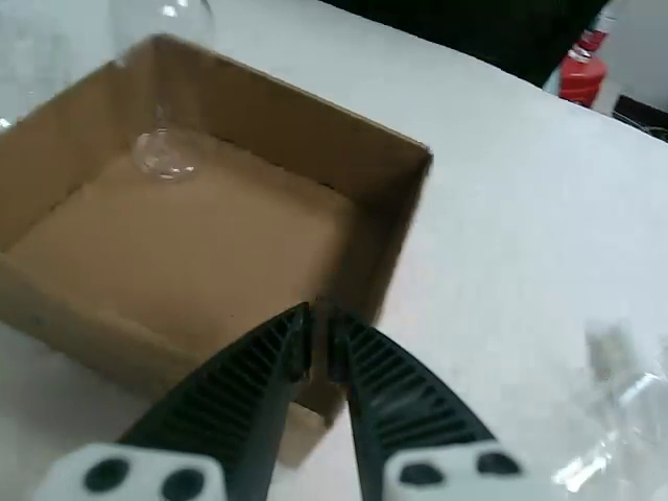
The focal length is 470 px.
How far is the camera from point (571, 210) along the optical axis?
0.329 m

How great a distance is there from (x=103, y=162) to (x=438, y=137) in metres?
0.220

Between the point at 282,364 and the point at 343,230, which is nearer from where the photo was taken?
the point at 282,364

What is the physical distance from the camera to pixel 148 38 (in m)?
0.200

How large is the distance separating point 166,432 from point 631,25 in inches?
89.01

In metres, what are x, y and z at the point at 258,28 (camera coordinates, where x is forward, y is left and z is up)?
(0.370, 0.066, 0.174)

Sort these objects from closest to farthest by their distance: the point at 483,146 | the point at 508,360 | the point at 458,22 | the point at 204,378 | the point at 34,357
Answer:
the point at 204,378 → the point at 34,357 → the point at 508,360 → the point at 483,146 → the point at 458,22

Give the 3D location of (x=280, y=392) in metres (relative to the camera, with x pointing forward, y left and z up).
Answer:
(0.113, 0.015, -0.034)

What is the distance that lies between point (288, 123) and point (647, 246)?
0.259 meters

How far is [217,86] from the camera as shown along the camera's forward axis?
0.248 m

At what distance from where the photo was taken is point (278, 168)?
28.1 centimetres

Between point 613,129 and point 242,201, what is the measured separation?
0.337m

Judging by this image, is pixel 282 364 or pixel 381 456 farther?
pixel 282 364

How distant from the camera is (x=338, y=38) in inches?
15.43

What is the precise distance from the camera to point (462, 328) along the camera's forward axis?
0.807 feet

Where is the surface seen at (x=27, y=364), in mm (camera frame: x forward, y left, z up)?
(187, 125, -45)

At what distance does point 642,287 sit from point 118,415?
303 millimetres

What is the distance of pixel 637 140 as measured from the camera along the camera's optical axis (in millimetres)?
412

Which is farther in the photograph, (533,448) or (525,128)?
(525,128)

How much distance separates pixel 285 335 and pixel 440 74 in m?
0.333

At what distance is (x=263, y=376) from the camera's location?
4.20 inches

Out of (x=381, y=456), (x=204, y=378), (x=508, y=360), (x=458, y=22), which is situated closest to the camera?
(x=381, y=456)

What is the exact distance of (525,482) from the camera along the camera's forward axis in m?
0.071
